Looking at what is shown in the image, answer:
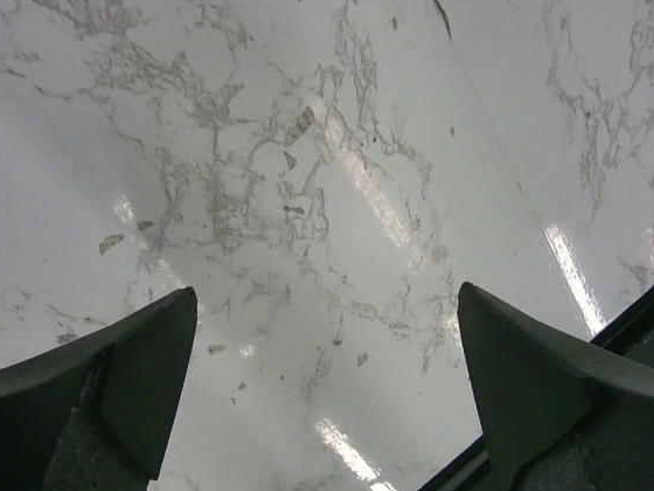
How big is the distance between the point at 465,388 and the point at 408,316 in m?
0.09

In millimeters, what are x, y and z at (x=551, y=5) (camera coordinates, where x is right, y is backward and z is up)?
(153, -305, 163)

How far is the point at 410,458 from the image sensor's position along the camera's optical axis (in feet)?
1.22

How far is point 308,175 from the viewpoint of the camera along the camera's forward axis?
284 mm

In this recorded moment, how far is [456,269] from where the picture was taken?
336 millimetres

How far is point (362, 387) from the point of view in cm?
33.8

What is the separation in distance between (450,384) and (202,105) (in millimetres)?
274

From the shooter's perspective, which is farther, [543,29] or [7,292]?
[543,29]

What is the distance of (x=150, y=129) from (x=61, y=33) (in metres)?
0.06

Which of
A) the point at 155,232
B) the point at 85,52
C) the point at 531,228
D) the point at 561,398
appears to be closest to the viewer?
the point at 561,398

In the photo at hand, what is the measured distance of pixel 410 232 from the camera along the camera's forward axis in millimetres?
316

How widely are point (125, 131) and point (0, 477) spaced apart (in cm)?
21.4

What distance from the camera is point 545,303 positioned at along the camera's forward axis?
37.4 centimetres

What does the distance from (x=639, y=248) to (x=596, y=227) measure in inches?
2.29

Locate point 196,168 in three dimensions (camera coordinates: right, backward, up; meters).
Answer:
(-0.075, -0.262, 0.044)

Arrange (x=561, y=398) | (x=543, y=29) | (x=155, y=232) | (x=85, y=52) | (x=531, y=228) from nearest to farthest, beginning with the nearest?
(x=561, y=398) → (x=85, y=52) → (x=155, y=232) → (x=543, y=29) → (x=531, y=228)

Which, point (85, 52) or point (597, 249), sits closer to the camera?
point (85, 52)

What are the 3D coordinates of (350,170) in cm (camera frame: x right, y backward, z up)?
(1.5, -29.1, 4.8)

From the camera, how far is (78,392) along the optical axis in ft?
0.27

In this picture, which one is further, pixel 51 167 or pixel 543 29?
pixel 543 29

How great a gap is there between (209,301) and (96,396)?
200 mm

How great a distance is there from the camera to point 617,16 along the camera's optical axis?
1.063 ft

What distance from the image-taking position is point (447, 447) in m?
0.38
